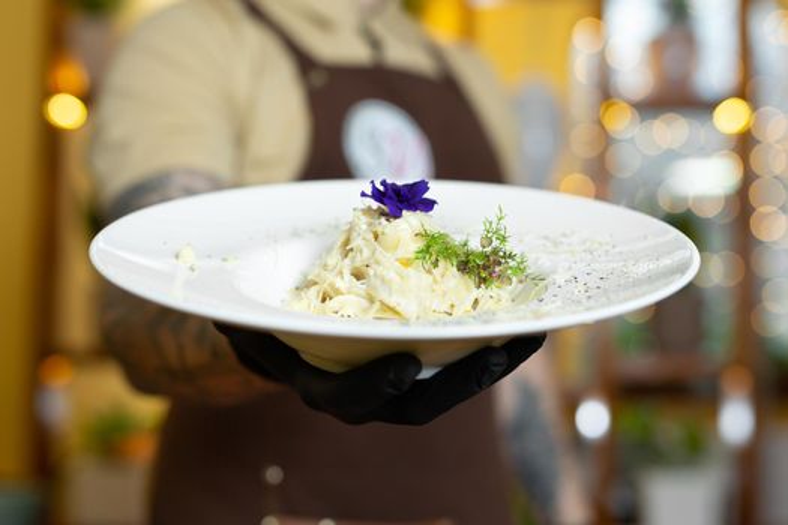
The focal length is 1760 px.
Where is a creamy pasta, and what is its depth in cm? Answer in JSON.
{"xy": [397, 276], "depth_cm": 85.0}
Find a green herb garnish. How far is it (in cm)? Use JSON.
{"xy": [476, 258], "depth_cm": 85.3}
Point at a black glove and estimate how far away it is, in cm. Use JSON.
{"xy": [378, 378], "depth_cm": 80.4}
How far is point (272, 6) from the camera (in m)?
1.277
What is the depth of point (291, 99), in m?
1.228
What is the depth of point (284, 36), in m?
1.260
